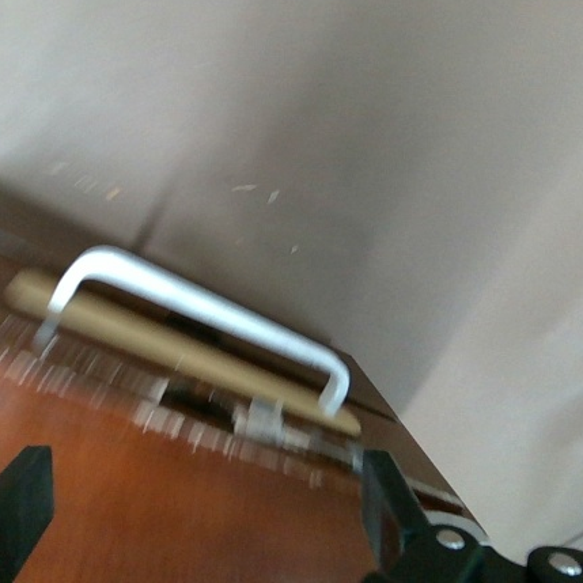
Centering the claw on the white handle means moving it 0.049 meters left and 0.053 meters up.
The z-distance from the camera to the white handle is 0.249 meters.
